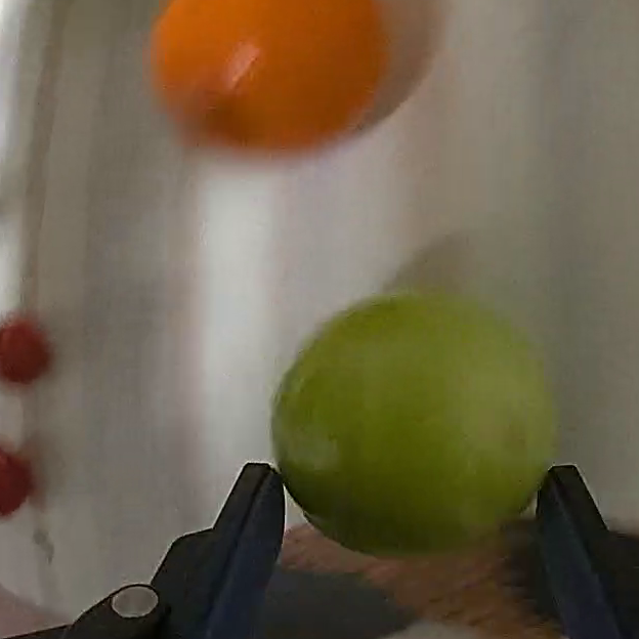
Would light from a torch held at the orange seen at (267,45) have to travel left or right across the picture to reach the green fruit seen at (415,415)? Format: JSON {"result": "right"}
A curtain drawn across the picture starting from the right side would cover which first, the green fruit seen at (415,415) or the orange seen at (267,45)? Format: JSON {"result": "the green fruit"}
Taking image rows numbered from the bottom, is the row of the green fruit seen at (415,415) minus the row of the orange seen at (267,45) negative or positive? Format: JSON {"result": "negative"}
